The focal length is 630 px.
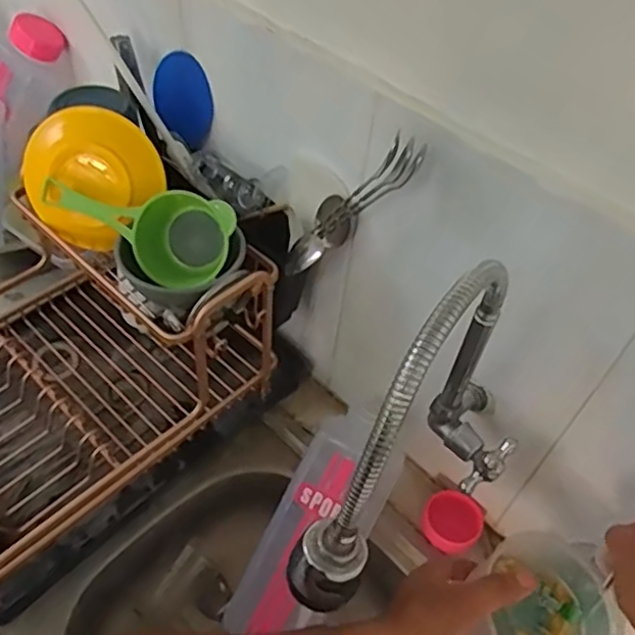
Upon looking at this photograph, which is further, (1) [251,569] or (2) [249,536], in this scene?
(2) [249,536]

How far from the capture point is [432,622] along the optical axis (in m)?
0.44

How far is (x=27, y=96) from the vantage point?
2.675ft

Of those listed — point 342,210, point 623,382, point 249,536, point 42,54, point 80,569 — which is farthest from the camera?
point 42,54

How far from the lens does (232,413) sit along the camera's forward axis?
2.352 feet

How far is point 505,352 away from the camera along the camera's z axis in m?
0.55

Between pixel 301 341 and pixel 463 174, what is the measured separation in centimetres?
34.7

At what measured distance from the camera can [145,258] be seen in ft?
1.93

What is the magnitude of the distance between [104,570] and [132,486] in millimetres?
88

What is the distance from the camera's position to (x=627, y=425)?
0.51 meters

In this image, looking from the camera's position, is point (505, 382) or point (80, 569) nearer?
point (505, 382)

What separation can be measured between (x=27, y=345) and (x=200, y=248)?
29.1 cm

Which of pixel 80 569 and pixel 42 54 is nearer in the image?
pixel 80 569

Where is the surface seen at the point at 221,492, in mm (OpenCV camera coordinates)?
(-111, 201, 715)

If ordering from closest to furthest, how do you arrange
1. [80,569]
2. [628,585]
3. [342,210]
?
1. [628,585]
2. [342,210]
3. [80,569]

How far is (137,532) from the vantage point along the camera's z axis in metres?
0.66

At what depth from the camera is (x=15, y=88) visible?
2.650 feet

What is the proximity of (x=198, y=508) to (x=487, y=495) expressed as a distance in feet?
1.06

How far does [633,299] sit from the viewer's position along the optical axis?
435mm

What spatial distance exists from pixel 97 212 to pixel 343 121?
0.815 feet

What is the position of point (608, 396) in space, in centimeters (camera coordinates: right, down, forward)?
(22.8, 6.3, 49.9)

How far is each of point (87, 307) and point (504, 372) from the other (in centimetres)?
53.3

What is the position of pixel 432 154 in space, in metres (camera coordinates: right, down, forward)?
(0.087, -0.123, 0.487)
